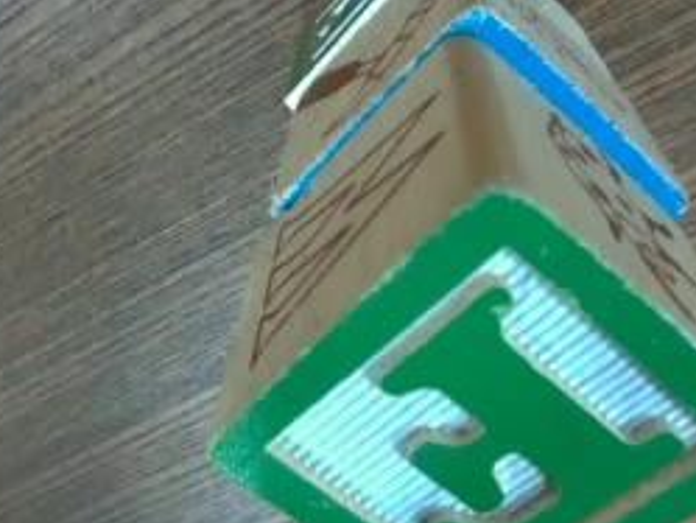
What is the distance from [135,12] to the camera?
13.9 cm

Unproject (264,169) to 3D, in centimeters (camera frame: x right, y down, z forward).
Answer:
(-1.4, -1.6, 15.2)

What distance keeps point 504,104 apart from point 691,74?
87 millimetres

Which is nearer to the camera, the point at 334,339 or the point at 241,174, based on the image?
the point at 334,339

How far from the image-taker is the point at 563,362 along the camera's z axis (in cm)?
6.1

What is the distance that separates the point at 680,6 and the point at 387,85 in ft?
0.241

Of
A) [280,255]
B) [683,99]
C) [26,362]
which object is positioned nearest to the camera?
[280,255]

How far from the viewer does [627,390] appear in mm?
62

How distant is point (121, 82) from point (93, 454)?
0.271 ft

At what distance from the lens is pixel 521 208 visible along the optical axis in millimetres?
55

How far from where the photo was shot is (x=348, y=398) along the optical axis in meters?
0.062

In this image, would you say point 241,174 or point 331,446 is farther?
point 241,174

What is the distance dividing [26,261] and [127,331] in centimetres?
2.2

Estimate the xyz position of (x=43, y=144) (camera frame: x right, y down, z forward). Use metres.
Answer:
(-0.051, -0.020, 0.152)

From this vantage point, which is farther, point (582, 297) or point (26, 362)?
point (26, 362)

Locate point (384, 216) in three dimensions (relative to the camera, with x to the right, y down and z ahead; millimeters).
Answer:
(3, -3, 64)

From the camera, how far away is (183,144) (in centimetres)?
15.1

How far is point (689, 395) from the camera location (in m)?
0.061

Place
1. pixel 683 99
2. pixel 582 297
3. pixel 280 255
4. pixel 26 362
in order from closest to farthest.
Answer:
pixel 582 297, pixel 280 255, pixel 683 99, pixel 26 362

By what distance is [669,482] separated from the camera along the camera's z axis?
2.58 inches

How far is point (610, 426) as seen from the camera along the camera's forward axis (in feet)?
0.208

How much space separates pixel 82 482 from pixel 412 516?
142mm
